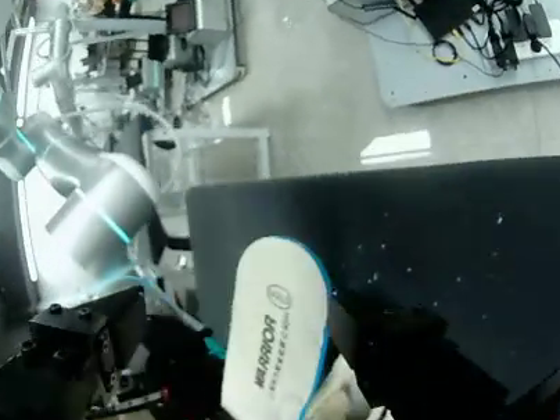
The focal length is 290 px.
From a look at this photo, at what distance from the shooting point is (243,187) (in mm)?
495

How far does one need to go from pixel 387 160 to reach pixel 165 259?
1125mm

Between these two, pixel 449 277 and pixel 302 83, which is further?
pixel 302 83

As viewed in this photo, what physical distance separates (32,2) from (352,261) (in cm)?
616.1

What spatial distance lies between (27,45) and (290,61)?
4.881 m

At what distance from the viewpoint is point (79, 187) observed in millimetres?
305

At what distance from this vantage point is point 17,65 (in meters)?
2.862

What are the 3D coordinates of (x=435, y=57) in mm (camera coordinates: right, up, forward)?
(512, 458, 738)

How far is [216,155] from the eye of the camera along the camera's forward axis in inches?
82.68

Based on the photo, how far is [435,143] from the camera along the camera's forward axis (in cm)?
88.7

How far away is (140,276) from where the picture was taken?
368 millimetres

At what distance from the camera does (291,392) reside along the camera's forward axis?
134mm

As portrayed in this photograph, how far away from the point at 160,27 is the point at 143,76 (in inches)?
49.47

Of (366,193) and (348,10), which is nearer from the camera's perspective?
(366,193)

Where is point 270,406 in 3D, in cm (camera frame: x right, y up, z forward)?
(-0.1, -11.7, 14.6)

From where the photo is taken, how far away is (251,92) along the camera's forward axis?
170.1cm

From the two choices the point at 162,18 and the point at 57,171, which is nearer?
the point at 57,171

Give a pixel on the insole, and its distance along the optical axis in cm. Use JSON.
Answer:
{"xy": [269, 363], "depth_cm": 14.7}
